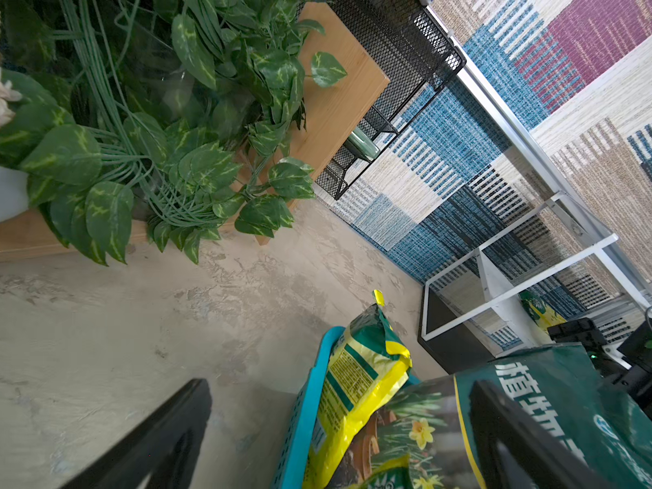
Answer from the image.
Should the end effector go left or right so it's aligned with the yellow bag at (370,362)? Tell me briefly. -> For alignment with the yellow bag at (370,362), the direction of travel is right.
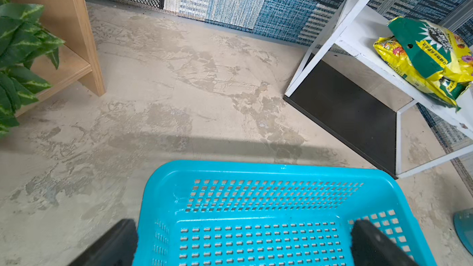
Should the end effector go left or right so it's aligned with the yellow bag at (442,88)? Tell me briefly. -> For alignment with the yellow bag at (442,88), the direction of travel is right.
